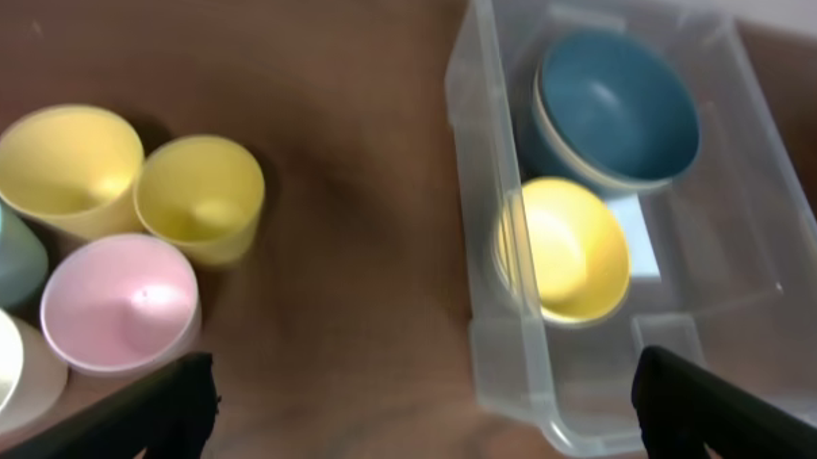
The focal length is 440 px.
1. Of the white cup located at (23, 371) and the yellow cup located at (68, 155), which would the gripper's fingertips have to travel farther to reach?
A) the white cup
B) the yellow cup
B)
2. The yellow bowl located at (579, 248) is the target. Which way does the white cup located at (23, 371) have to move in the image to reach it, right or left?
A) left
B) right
B)
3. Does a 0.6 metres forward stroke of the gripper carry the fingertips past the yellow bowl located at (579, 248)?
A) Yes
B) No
A)
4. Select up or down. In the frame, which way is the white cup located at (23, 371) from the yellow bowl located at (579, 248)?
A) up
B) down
B)
